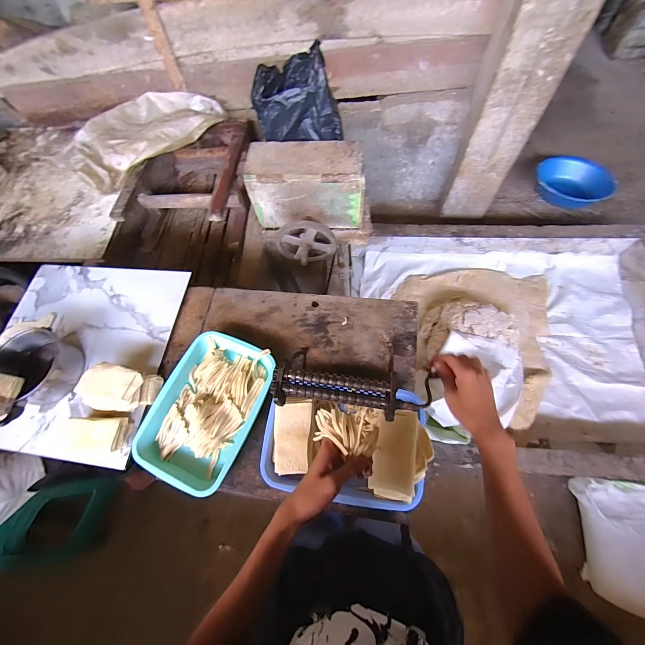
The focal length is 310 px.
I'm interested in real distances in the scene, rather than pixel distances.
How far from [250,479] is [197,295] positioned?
48.0cm

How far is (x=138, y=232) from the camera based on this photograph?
1367mm

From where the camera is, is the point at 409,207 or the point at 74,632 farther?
the point at 409,207

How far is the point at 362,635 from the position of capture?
336 millimetres

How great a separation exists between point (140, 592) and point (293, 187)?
5.822ft

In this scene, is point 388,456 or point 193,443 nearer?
point 388,456

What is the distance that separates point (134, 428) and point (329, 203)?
81.0 cm

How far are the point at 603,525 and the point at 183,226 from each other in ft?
6.848

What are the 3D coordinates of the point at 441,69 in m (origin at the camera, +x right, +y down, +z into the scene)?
(0.510, -1.089, 1.336)

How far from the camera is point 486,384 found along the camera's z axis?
1.612 ft

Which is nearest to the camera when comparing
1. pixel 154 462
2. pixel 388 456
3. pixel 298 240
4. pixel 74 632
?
pixel 388 456

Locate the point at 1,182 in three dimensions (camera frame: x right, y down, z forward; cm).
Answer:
(-146.7, -63.8, 142.1)

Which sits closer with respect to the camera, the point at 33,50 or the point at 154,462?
the point at 154,462

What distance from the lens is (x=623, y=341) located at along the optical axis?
1514 millimetres

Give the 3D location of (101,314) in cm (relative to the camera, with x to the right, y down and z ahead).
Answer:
(-59.3, -2.1, 83.4)

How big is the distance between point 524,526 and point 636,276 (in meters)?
1.778

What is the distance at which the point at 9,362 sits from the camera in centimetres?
73.2

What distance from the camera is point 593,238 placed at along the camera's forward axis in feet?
4.988

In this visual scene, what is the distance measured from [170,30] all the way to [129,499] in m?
1.966

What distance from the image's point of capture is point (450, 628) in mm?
423

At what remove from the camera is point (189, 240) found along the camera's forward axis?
1406 millimetres

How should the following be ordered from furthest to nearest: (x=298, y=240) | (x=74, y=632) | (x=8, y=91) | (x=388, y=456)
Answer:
(x=8, y=91) → (x=74, y=632) → (x=298, y=240) → (x=388, y=456)

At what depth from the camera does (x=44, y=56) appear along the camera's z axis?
52.74 inches
